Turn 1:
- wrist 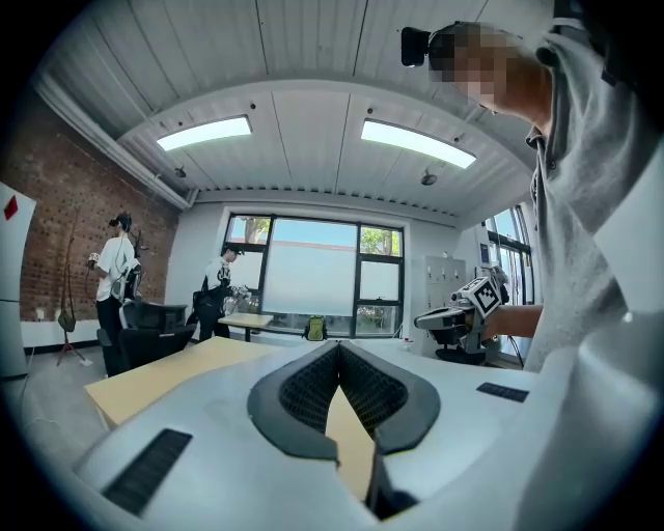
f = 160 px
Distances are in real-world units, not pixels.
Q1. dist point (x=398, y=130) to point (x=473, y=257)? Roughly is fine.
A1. 330 cm.

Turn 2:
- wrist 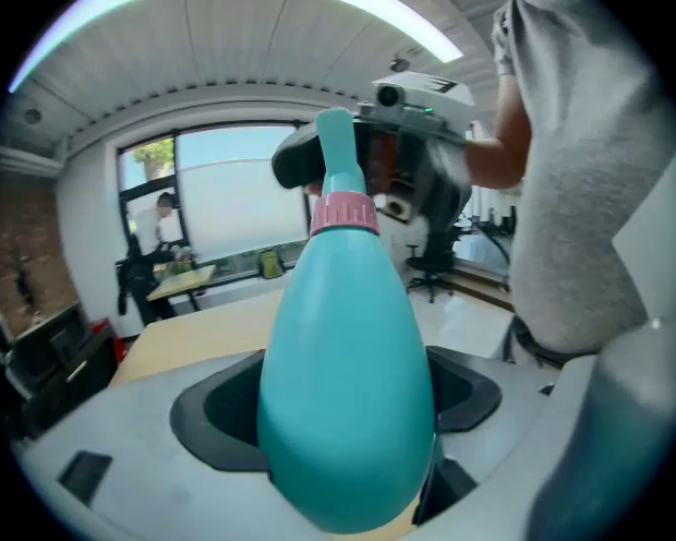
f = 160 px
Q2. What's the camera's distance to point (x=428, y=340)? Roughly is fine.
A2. 141 cm.

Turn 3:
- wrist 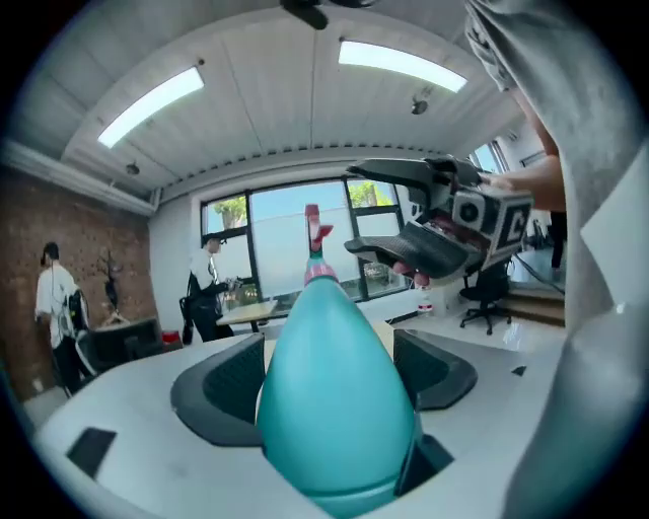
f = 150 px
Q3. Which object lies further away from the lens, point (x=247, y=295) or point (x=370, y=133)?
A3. Point (x=247, y=295).

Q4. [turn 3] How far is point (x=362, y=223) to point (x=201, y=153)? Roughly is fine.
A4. 267 cm.

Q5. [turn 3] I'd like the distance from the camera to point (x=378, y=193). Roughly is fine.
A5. 257 cm.

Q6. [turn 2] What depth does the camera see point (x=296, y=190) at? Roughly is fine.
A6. 220 cm.

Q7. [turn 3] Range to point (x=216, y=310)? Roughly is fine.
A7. 143 cm.

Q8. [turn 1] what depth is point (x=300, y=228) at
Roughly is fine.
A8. 292 cm.

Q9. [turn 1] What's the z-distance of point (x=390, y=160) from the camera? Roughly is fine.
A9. 173 cm.

